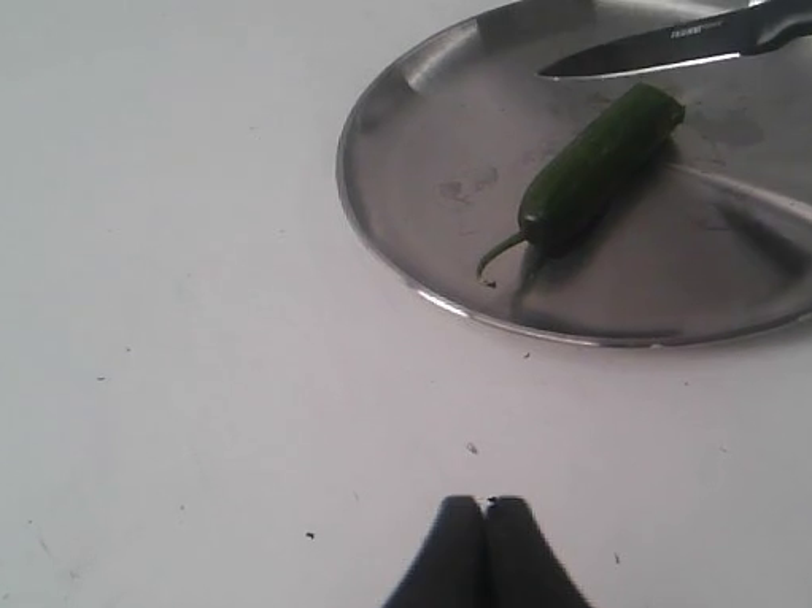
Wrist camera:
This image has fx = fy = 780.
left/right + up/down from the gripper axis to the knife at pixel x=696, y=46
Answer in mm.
Shift 101 millimetres right and 73 millimetres up.
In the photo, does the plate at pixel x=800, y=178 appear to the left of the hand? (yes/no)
No
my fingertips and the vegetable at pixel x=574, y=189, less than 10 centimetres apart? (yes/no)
No
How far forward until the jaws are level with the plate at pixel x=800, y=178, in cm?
Something like 24.5 centimetres.
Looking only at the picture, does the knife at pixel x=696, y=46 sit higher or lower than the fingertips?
In the picture, the knife at pixel x=696, y=46 appears higher than the fingertips.
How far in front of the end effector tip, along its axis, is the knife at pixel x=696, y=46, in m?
The knife at pixel x=696, y=46 is 0.289 metres ahead.
